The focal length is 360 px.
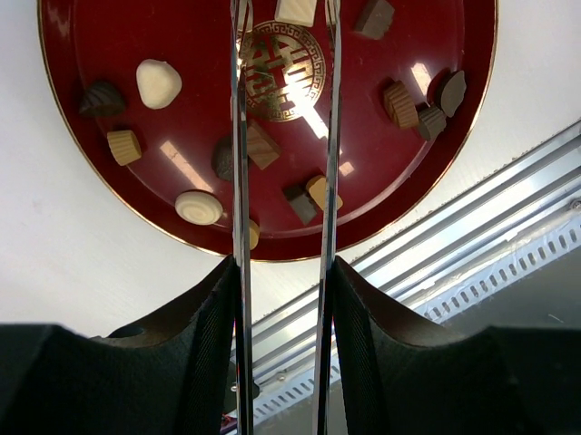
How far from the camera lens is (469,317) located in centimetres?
39.8

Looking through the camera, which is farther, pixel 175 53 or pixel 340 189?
pixel 340 189

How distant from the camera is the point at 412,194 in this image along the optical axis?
0.976ft

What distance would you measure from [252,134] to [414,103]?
0.129m

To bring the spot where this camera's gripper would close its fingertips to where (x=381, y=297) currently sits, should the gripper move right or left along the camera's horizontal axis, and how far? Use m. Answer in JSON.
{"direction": "right", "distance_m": 0.028}

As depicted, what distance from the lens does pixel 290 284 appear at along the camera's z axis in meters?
0.357

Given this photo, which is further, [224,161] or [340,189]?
[340,189]

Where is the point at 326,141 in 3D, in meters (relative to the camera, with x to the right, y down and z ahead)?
(0.028, -0.063, 0.288)

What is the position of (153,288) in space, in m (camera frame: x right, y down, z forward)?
(-0.134, 0.068, 0.347)

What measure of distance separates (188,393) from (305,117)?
0.242 m

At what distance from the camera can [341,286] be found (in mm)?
112

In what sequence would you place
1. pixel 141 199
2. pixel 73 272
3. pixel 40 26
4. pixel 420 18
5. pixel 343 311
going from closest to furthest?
1. pixel 343 311
2. pixel 40 26
3. pixel 420 18
4. pixel 141 199
5. pixel 73 272

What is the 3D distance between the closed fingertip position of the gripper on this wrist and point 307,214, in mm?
144

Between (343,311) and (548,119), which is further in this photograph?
(548,119)

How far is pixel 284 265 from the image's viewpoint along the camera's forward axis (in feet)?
1.137

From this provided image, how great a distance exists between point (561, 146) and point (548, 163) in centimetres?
1.7

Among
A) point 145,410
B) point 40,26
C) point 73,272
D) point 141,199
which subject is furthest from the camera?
point 73,272

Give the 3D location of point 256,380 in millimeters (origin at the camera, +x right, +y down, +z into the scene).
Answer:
(-41, 188, 415)

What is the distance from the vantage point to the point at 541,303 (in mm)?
395

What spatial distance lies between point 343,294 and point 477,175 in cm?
26.5

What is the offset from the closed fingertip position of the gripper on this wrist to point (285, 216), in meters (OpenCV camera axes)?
(-0.002, -0.021, 0.166)

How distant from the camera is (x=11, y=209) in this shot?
0.975 ft

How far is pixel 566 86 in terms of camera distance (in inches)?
11.31

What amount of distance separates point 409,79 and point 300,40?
8.8cm

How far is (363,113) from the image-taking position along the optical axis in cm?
28.1

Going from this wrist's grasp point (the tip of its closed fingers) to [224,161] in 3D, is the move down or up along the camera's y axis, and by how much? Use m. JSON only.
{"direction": "up", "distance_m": 0.062}

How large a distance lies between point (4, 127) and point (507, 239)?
0.450 metres
